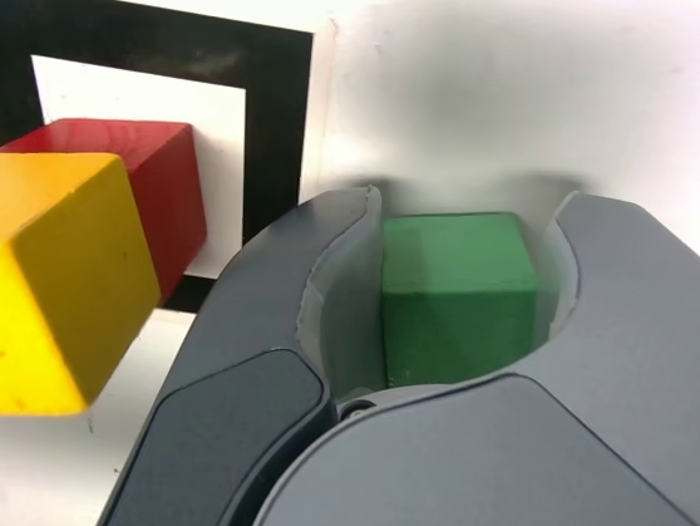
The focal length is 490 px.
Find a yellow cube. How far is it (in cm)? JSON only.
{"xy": [69, 293], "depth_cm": 9.1}
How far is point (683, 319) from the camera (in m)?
0.069
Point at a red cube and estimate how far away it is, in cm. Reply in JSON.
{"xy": [156, 150], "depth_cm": 12.7}
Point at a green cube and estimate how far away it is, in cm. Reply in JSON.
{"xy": [459, 275], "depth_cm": 12.3}
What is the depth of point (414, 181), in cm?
15.3
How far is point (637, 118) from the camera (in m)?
0.141
